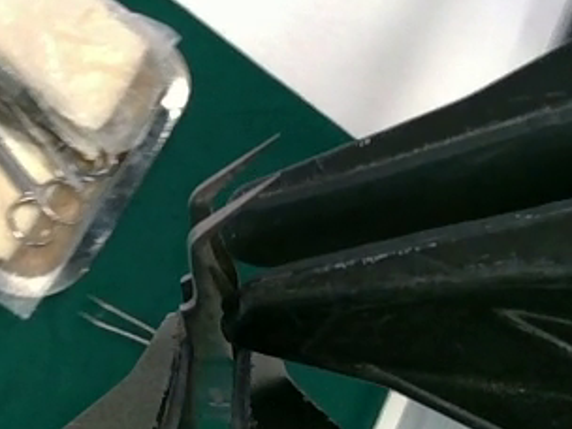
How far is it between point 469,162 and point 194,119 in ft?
1.242

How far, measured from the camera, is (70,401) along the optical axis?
1.324ft

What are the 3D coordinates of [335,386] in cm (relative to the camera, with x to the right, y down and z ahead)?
(3.2, 11.2, 47.7)

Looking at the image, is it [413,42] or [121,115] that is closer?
[121,115]

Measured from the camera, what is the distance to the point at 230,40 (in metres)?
0.497

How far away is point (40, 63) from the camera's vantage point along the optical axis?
16.28 inches

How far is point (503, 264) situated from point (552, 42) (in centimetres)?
58.7

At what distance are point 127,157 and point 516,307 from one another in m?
0.365

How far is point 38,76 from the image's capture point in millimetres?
414

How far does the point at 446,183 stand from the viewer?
110mm

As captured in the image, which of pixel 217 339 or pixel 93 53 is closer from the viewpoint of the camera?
pixel 217 339

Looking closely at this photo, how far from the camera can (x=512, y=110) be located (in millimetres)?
106

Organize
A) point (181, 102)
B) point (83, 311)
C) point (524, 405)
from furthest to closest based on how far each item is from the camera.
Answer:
point (181, 102)
point (83, 311)
point (524, 405)

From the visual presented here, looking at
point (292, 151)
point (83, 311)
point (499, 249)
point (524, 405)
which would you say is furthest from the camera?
point (292, 151)

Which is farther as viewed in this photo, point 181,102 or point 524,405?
point 181,102

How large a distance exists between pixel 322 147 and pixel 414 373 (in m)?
0.401

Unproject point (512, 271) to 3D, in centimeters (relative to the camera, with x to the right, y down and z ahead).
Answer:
(2.8, 0.7, 9.3)

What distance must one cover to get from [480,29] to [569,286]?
0.538 metres

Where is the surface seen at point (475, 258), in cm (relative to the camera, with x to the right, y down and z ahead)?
(2.4, 0.6, 9.5)

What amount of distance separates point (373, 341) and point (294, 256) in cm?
2.1

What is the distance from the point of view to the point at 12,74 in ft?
1.349

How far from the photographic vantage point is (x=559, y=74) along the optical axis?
10.7cm

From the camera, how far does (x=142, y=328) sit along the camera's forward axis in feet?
1.408
